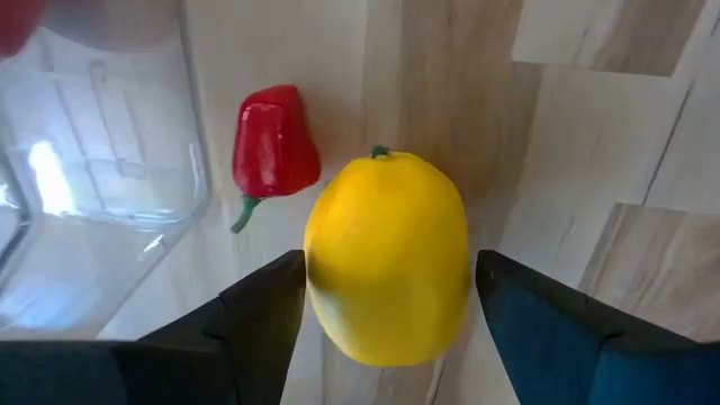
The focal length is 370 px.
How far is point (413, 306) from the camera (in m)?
0.097
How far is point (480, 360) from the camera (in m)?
0.157
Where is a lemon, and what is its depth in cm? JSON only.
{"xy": [387, 259], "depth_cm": 9.3}
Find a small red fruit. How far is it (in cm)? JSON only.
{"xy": [273, 143], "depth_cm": 11.0}
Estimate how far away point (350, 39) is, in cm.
11.0
